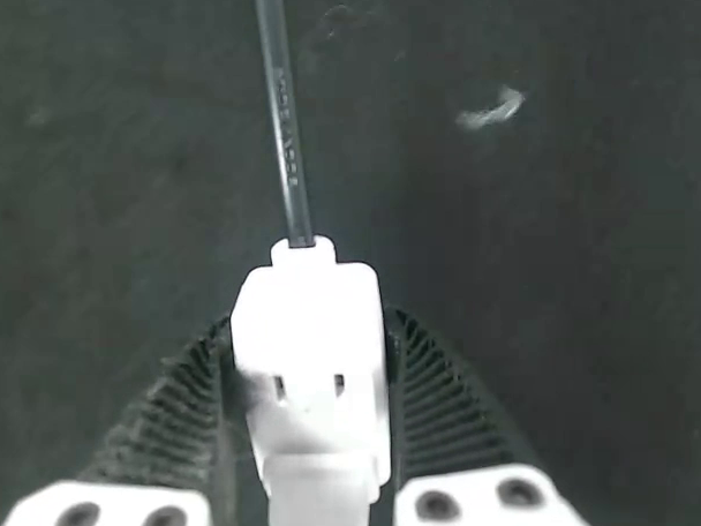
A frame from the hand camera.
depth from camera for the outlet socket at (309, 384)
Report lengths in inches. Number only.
4.4
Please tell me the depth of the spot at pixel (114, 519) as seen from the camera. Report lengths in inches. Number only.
2.9
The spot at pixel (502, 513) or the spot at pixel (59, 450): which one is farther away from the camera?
spot at pixel (59, 450)
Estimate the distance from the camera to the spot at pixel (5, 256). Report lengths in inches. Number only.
6.3
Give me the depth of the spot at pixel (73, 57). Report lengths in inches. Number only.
6.3
